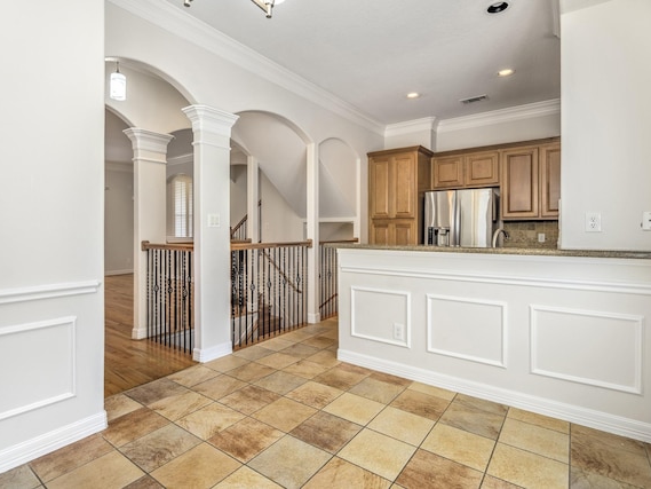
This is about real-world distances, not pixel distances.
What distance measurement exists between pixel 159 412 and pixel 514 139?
5384 mm

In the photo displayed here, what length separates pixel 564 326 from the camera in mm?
2214

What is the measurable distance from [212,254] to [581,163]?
9.52 ft

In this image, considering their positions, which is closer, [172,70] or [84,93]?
[84,93]

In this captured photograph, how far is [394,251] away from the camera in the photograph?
9.28ft

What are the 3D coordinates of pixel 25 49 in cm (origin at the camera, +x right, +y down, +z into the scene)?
(-148, -96, 171)

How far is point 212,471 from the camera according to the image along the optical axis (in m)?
1.70

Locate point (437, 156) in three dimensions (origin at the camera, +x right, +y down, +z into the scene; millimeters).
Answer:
(1685, -1328, 5434)

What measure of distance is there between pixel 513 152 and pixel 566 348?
10.9ft

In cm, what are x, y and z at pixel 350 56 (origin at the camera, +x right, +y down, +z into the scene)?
(24, -183, 349)

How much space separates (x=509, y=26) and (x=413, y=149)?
2.15 metres

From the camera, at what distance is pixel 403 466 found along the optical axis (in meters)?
1.75

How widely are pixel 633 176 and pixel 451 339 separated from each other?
153 centimetres

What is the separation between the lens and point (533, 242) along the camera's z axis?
4898mm

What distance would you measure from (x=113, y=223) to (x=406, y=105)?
779 cm

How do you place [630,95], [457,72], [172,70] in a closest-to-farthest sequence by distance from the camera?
[630,95] → [172,70] → [457,72]

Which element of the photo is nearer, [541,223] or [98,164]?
[98,164]

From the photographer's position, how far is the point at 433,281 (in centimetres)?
267

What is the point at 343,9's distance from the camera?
274cm

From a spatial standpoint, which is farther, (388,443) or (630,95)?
(630,95)

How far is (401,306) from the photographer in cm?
282

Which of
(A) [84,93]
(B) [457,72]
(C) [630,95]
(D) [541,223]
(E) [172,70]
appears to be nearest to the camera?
(A) [84,93]

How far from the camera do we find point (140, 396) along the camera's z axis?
2451 mm
